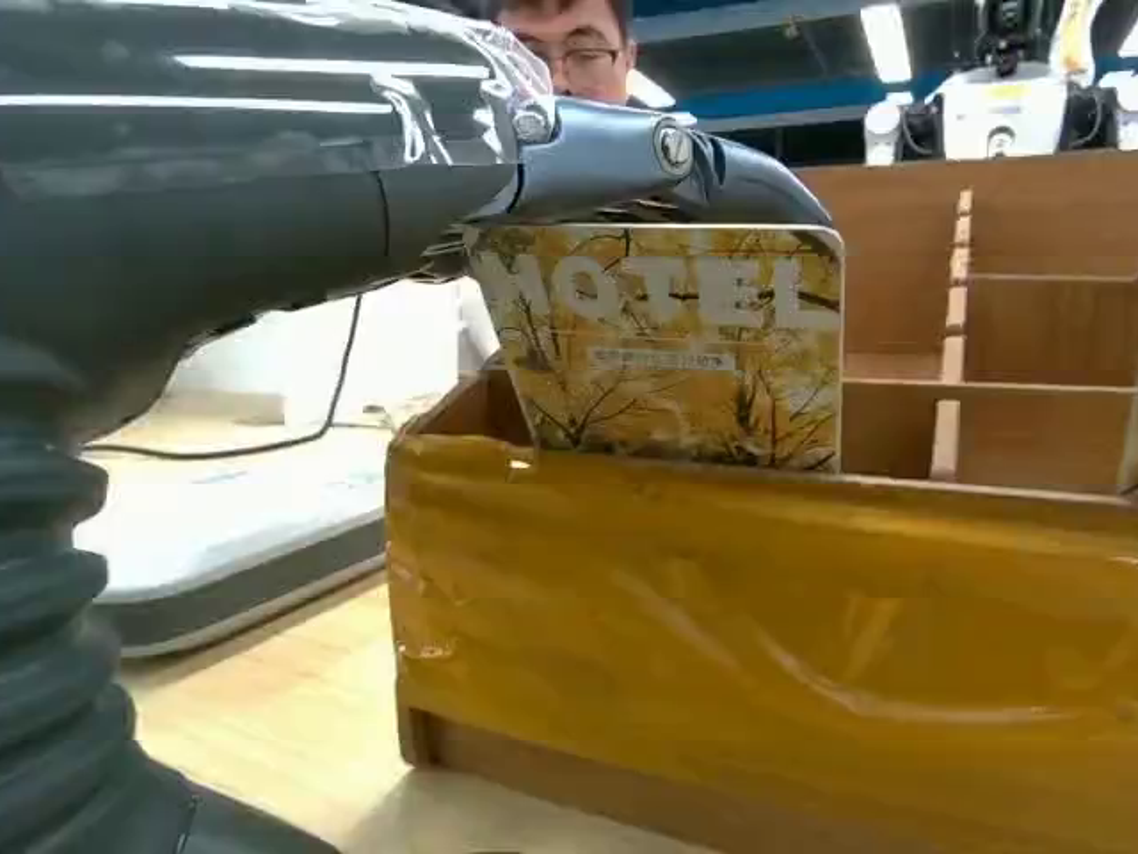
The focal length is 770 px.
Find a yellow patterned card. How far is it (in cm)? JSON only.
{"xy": [667, 324], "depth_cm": 11.3}
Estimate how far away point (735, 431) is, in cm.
12.1
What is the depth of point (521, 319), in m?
0.121
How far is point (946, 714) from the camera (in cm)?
11.3
